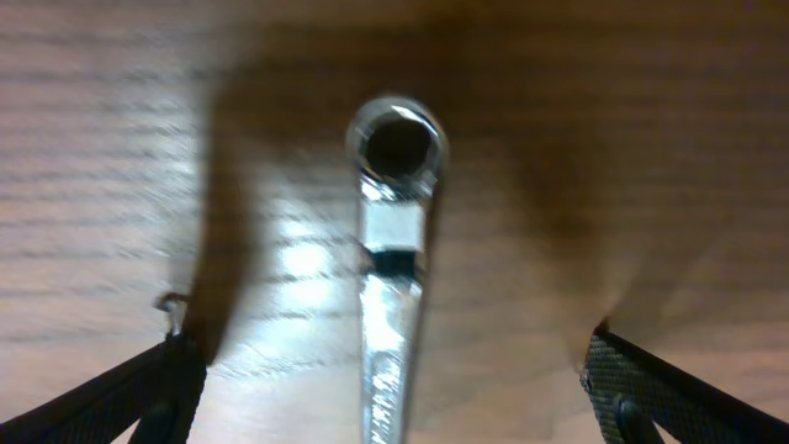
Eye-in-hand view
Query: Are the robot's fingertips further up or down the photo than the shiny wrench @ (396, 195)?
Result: Down.
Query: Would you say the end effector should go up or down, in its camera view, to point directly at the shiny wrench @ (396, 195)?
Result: Go up.
